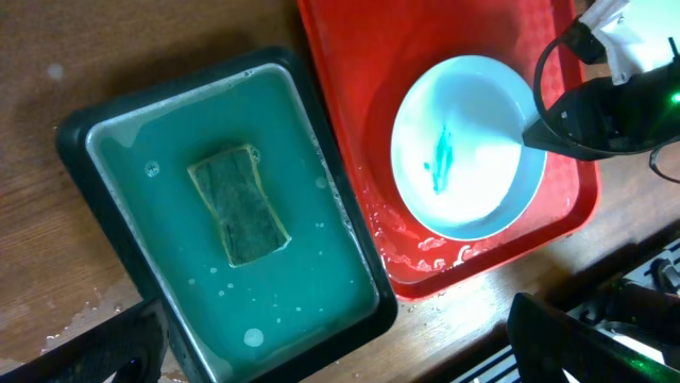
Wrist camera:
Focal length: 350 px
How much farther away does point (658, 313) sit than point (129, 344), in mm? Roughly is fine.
289
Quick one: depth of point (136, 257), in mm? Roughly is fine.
272
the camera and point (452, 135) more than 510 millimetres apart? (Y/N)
N
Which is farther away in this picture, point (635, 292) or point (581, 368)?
point (635, 292)
